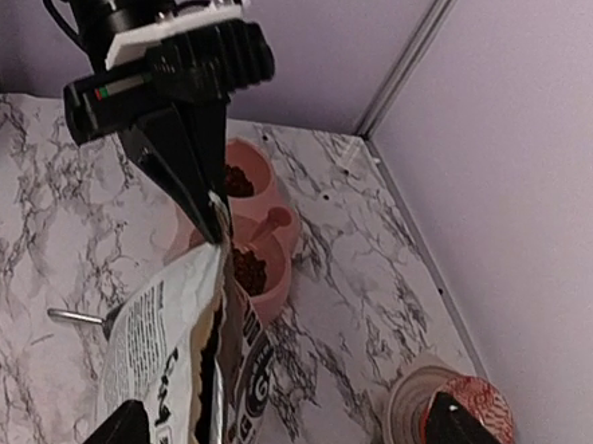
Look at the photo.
Operator: What's the spatial distance between the surface at (x=252, y=102) and the surface at (x=224, y=47)?
a. 0.736 meters
b. 1.113 meters
Robot: a
Operator: If I'm looking through this camera, how far away is the surface at (x=137, y=156)?
a. 0.243 meters
b. 0.133 meters
c. 0.072 meters
Robot: a
Operator: Please tell me the depth of the surface at (x=63, y=439) as seen from the camera.
a. 0.248 meters
b. 0.378 meters
c. 0.878 meters
d. 0.576 meters
Robot: b
Operator: which one is more distant the surface at (x=369, y=373) or the surface at (x=224, y=47)
a. the surface at (x=369, y=373)
b. the surface at (x=224, y=47)
Robot: a
Operator: Please compute the straight-line distance between the surface at (x=85, y=421) and the surface at (x=137, y=156).
a. 0.743 meters
b. 0.308 meters
c. 0.198 meters
d. 0.478 meters
Robot: b
